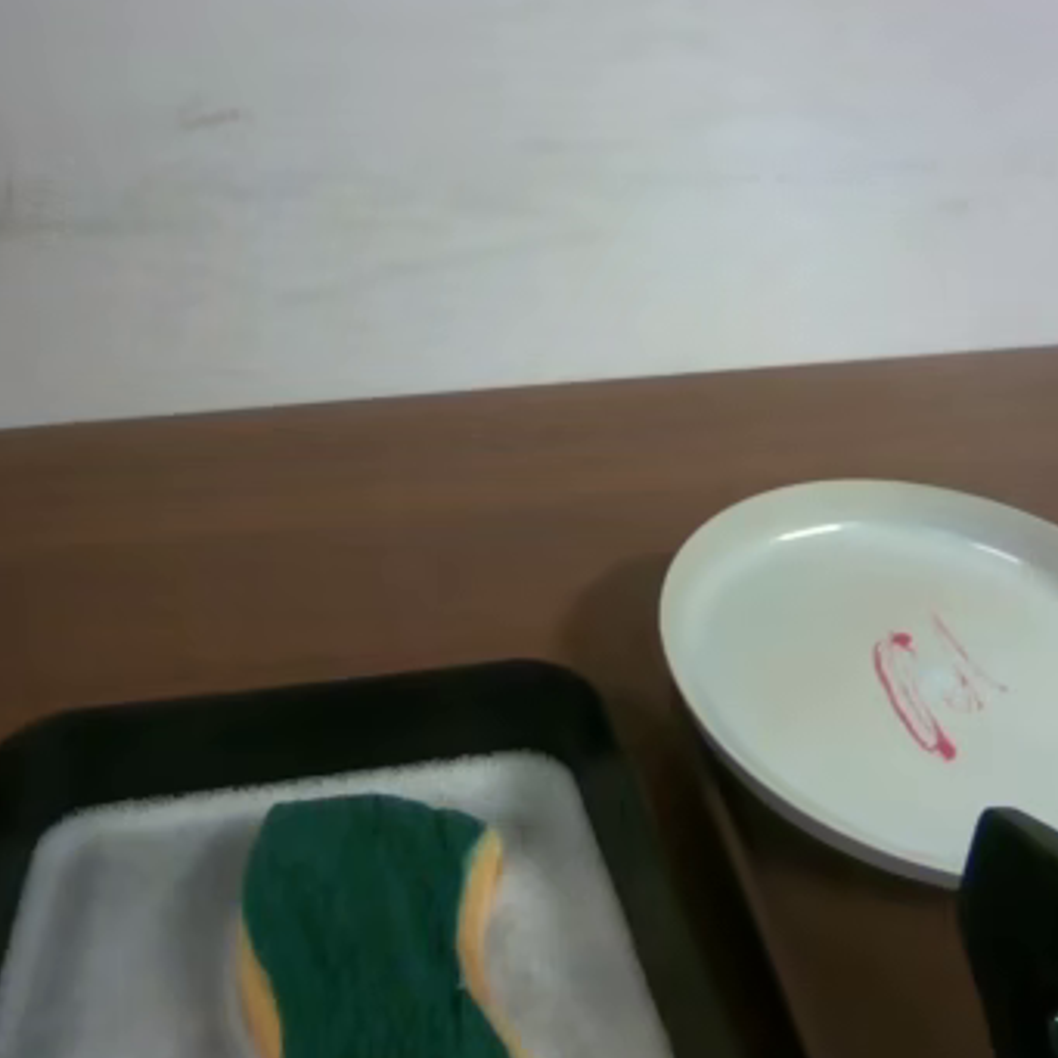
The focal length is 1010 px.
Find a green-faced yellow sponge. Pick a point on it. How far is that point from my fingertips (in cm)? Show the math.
Where the fingertips would meet: at (467, 874), depth ≈ 9.5 cm
Green-faced yellow sponge: at (370, 876), depth ≈ 27.7 cm
Ahead = object depth - fingertip depth = 27.7 - 9.5 = 18.2 cm
Right of the fingertips ≈ -2.8 cm
Down from the fingertips ≈ 6.5 cm
Straight-line distance = √(ahead² + right² + down²) = √(18.2² + (-2.8)² + 6.5²) = 19.5 cm
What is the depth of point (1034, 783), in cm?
32.5
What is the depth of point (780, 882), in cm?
29.9
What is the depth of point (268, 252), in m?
0.581
